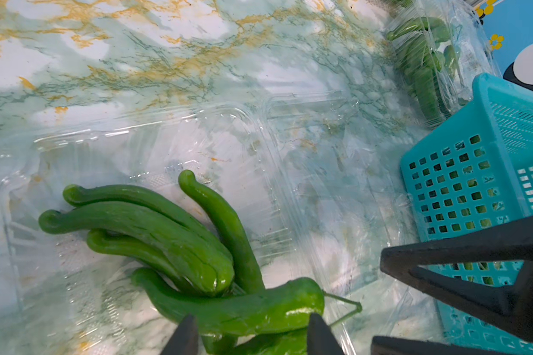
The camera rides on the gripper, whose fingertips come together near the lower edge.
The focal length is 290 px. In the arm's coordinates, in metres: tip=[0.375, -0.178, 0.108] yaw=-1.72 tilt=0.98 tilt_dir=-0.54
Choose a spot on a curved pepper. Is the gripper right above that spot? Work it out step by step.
Curved pepper: at (200, 263)
Where the gripper would land: (166, 316)
Gap right in the image ≈ 0.004 m
Gap up in the image ≈ 0.025 m
Image right, in the arm's axes = (cos(yaw), sin(yaw)) = (cos(-1.72), sin(-1.72)) = (-0.149, -0.989)
Image up, in the arm's axes = (-sin(yaw), cos(yaw)) = (0.989, -0.149)
Move = gap right × image right + gap up × image up = 0.004 × (-0.149, -0.989) + 0.025 × (0.989, -0.149) = (0.024, -0.008) m
Goal = tip + move = (0.375, -0.178) + (0.024, -0.008) = (0.399, -0.186) m
Length of the move = √(0.024² + (-0.008)²) = 0.025 m
Lined up (within 0.02 m)? 0.025 ≥ 0.02, so no
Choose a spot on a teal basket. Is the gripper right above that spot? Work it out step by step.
Teal basket: at (527, 134)
Where the gripper would land: (166, 316)
Gap right in the image ≈ 0.399 m
Gap up in the image ≈ 0.178 m
Image right, in the arm's axes = (cos(yaw), sin(yaw)) = (cos(-1.72), sin(-1.72)) = (-0.149, -0.989)
Image up, in the arm's axes = (-sin(yaw), cos(yaw)) = (0.989, -0.149)
Move = gap right × image right + gap up × image up = 0.399 × (-0.149, -0.989) + 0.178 × (0.989, -0.149) = (0.117, -0.421) m
Goal = tip + move = (0.375, -0.178) + (0.117, -0.421) = (0.492, -0.599) m
Length of the move = √(0.117² + (-0.421)²) = 0.437 m
Lined up (within 0.02 m)? 0.437 ≥ 0.02, so no
